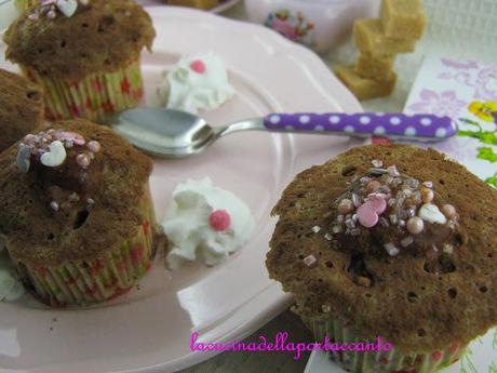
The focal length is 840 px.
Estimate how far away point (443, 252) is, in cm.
25.9
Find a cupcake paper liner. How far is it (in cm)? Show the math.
Location: (378, 357)
Endpoints: (305, 322), (458, 359)
Span in pixels = √((458 - 305)² + (359 - 322)²) = 157 px
True span ≈ 5.1 cm
Depth = focal length · true span / span in pixels = 840 · 5.1 / 157 = 27.3 cm
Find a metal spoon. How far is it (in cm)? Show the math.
Location: (201, 134)
Endpoints: (113, 128), (451, 124)
Span in pixels = √((451 - 113)² + (128 - 124)²) = 338 px
True span ≈ 14.4 cm
Depth = focal length · true span / span in pixels = 840 · 14.4 / 338 = 35.8 cm
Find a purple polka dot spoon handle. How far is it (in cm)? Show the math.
Location: (365, 125)
Endpoints: (264, 121), (454, 128)
Span in pixels = √((454 - 264)² + (128 - 121)²) = 190 px
True span ≈ 7.8 cm
Depth = focal length · true span / span in pixels = 840 · 7.8 / 190 = 34.5 cm
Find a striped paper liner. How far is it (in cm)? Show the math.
Location: (96, 270)
Endpoints: (38, 295), (153, 243)
Span in pixels = √((153 - 38)² + (295 - 243)²) = 126 px
True span ≈ 4.6 cm
Depth = focal length · true span / span in pixels = 840 · 4.6 / 126 = 30.7 cm
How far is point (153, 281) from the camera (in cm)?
31.4
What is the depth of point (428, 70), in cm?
38.9
